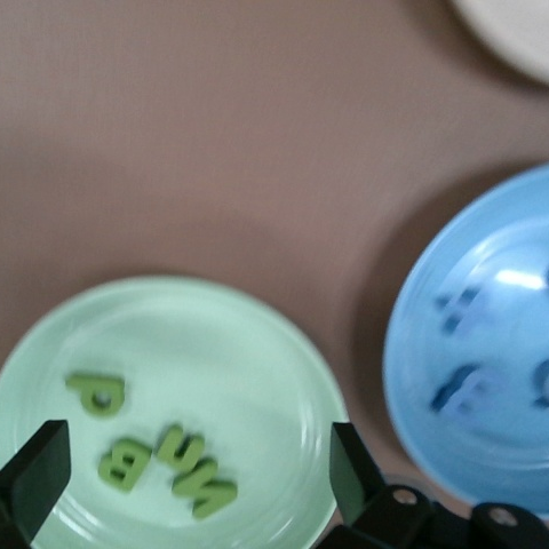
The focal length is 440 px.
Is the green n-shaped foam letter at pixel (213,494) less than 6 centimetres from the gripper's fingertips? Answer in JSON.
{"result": false}
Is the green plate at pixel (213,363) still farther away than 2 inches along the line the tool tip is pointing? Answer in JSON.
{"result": true}
